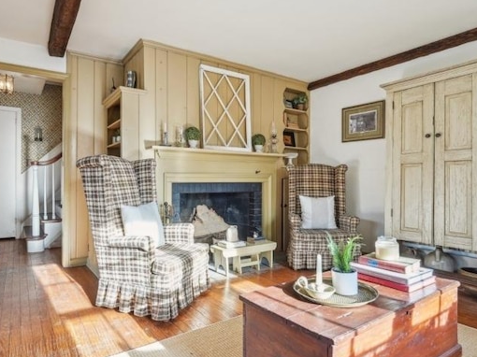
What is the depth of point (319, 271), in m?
1.406
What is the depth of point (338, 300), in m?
1.355
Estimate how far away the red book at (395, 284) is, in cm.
152.1
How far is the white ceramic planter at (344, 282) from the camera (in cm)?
139.2
